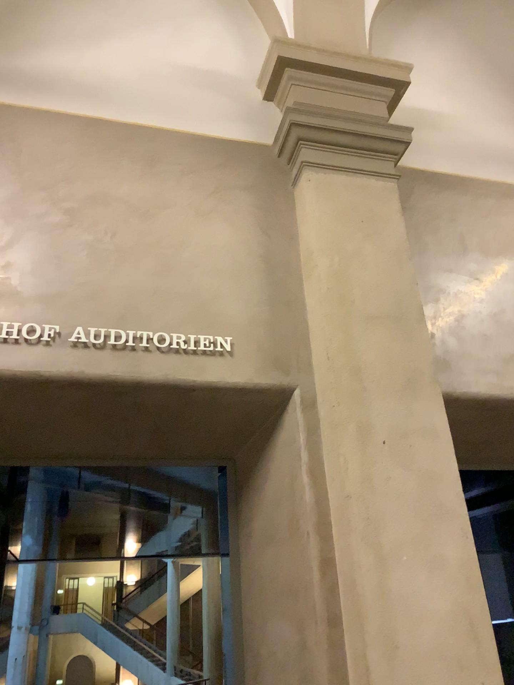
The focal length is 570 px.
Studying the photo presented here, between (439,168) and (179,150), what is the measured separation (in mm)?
1637

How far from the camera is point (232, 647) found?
2.73 metres

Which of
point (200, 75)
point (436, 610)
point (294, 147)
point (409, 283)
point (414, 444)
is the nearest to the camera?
point (436, 610)

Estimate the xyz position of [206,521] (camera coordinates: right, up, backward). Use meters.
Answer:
(-0.26, -0.96, -2.93)

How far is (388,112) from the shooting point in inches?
133

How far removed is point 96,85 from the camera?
3141mm

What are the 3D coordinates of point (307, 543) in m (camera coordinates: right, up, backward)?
(0.21, -0.84, -2.31)

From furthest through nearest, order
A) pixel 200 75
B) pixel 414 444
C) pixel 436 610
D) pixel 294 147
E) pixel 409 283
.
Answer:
pixel 200 75, pixel 294 147, pixel 409 283, pixel 414 444, pixel 436 610

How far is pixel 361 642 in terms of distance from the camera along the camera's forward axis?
6.74 ft

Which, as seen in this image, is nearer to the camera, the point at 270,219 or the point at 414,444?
the point at 414,444

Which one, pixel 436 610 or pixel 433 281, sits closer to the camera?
pixel 436 610

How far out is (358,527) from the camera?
86.7 inches

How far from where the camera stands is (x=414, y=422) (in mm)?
2479

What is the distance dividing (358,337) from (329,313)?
0.17 metres

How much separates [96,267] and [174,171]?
2.43ft

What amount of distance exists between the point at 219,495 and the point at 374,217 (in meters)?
1.66

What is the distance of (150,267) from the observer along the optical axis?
8.87 ft

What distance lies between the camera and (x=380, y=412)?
2461 millimetres

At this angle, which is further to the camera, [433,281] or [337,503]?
[433,281]

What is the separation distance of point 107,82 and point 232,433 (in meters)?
2.05

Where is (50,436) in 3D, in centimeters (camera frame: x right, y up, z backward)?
(-94, -46, -262)

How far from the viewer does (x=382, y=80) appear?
3.36 metres

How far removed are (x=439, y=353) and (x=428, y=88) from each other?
2084 mm
